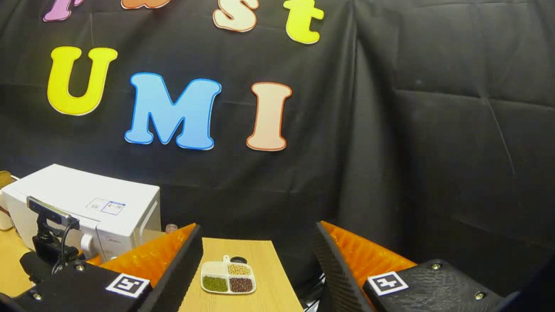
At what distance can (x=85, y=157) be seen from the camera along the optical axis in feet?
2.16

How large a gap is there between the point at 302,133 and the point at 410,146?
443 mm

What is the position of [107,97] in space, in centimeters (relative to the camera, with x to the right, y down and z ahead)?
(-63.1, -23.2, 65.1)

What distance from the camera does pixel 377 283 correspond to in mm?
71

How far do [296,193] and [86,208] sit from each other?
769 millimetres

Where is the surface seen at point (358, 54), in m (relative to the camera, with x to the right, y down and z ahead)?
(0.358, -0.481, 0.851)

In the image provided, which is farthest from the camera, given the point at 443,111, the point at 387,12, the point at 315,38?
the point at 315,38

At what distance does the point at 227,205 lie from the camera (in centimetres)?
86.9

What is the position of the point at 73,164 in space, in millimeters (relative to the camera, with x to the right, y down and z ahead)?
(-802, 71, 639)

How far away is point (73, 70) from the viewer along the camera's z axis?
0.57m

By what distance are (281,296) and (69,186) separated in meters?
0.67

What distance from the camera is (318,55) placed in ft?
2.95

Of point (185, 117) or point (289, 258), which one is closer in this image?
point (185, 117)

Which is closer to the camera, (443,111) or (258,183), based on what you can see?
(443,111)

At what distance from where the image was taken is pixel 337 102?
2.996 feet

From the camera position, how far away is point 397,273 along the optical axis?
75 millimetres

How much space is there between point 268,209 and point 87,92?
906mm

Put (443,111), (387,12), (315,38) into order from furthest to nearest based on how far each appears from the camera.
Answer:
(315,38) > (387,12) > (443,111)

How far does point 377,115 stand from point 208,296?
0.84m

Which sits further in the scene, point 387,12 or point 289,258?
point 289,258

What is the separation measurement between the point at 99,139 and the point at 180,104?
36.3cm

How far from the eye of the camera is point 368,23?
0.76 m

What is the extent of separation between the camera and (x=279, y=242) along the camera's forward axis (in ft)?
3.16
